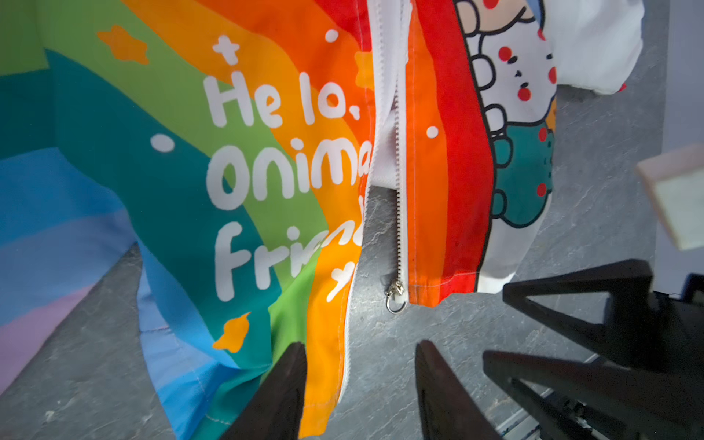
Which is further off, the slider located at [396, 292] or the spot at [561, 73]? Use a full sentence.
Of the two, the slider located at [396, 292] and the spot at [561, 73], the farther is the spot at [561, 73].

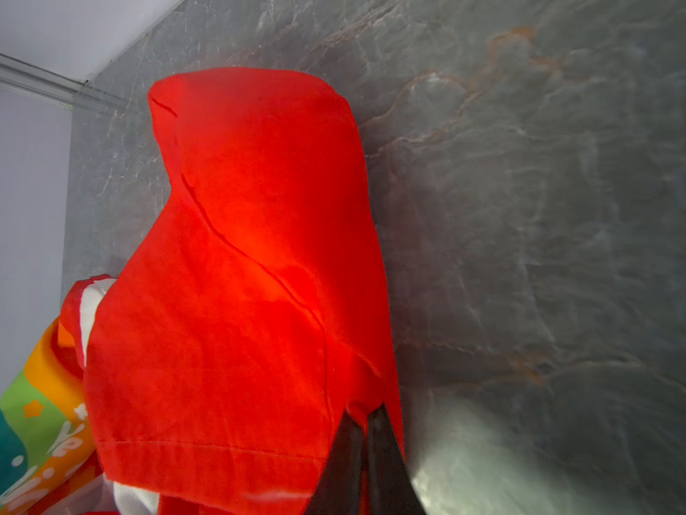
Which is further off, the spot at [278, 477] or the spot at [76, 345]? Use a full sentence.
Of the two, the spot at [278, 477] and the spot at [76, 345], the farther is the spot at [76, 345].

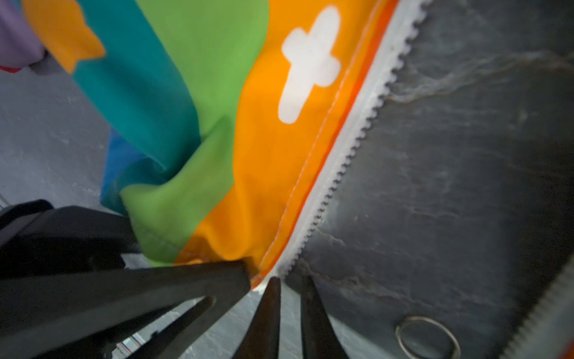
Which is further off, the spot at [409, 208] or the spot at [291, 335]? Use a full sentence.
Of the two, the spot at [409, 208] and the spot at [291, 335], the farther is the spot at [291, 335].

